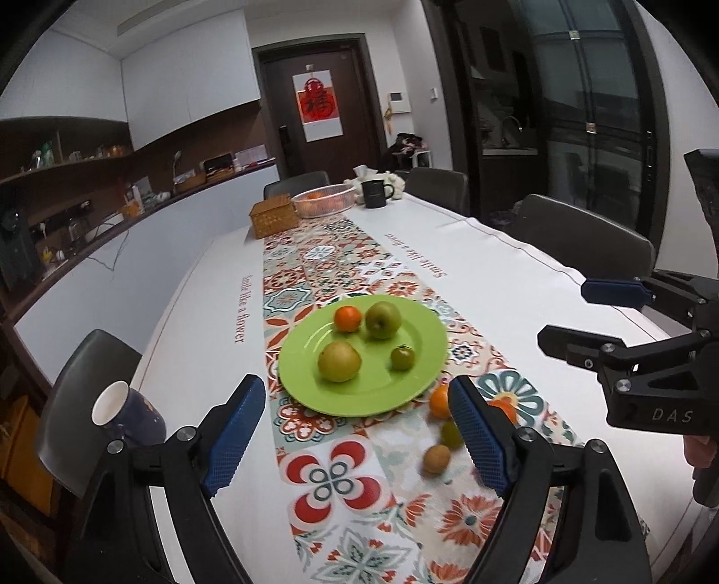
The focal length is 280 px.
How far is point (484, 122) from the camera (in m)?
2.126
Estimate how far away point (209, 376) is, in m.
0.377
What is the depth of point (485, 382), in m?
0.288
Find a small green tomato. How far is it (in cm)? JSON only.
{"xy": [402, 357], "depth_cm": 31.3}
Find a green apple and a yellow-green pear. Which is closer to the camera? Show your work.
Green apple: pixel (383, 319), depth ≈ 35.3 cm
Yellow-green pear: pixel (339, 360), depth ≈ 29.7 cm
Compare the depths: 29.7 < 35.3
Answer: yellow-green pear
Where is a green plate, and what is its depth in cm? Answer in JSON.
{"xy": [315, 395], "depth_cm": 30.0}
